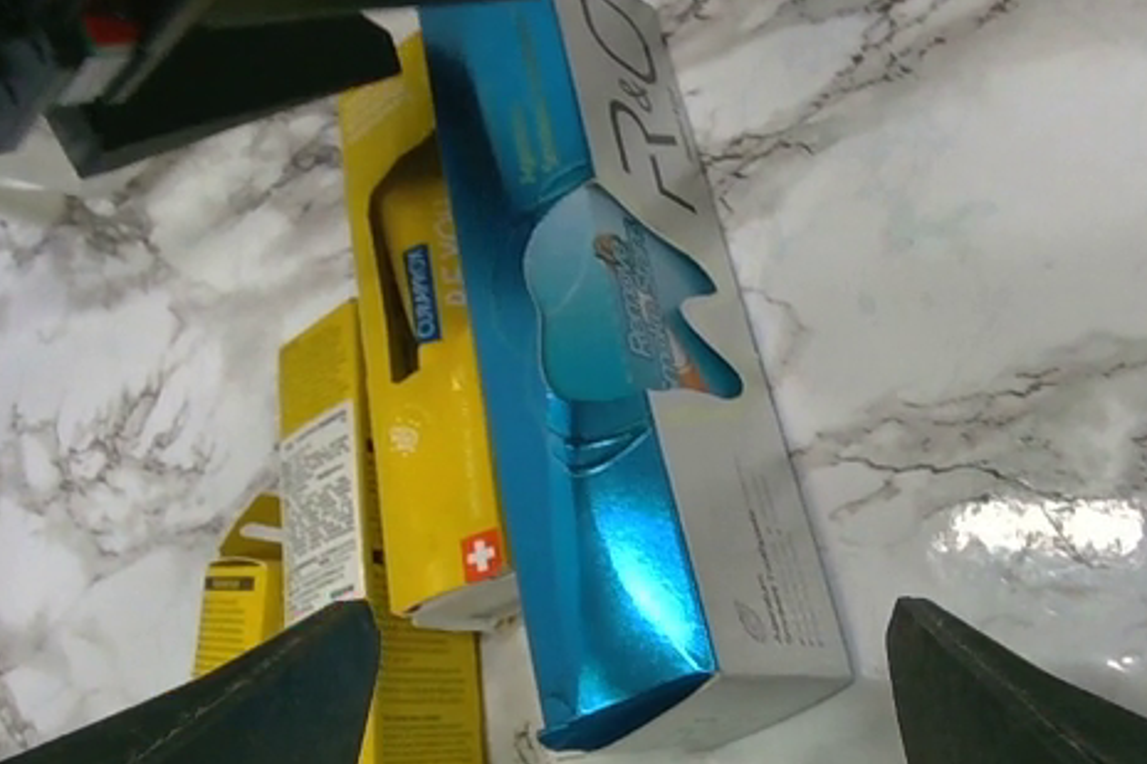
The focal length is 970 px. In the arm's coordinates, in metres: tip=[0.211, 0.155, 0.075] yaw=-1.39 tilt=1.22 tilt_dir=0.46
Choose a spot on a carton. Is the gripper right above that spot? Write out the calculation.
Carton: at (678, 614)
Where the gripper would land: (691, 635)
Offset right in the picture ≈ -0.001 m
Offset up in the picture ≈ 0.003 m
Picture right, in the arm's axes = (cos(yaw), sin(yaw)) = (cos(-1.39), sin(-1.39)) = (0.180, -0.984)
Picture up, in the arm's axes = (-sin(yaw), cos(yaw)) = (0.984, 0.180)
Move = offset right * picture right + offset up * picture up = -0.001 * (0.180, -0.984) + 0.003 * (0.984, 0.180) = (0.003, 0.002) m
Goal = tip + move = (0.211, 0.155) + (0.003, 0.002) = (0.214, 0.157) m
Length of the move = sqrt(0.003^2 + 0.002^2) = 0.004 m
Lined up (within 0.02 m)? 0.004 < 0.02, so yes
